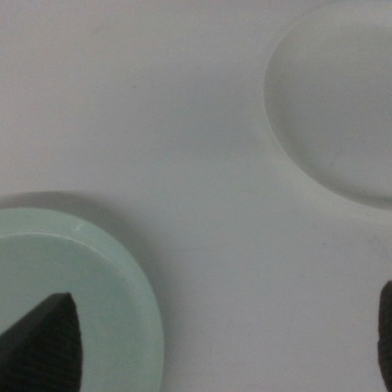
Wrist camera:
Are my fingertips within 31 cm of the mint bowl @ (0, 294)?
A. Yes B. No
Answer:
A. Yes
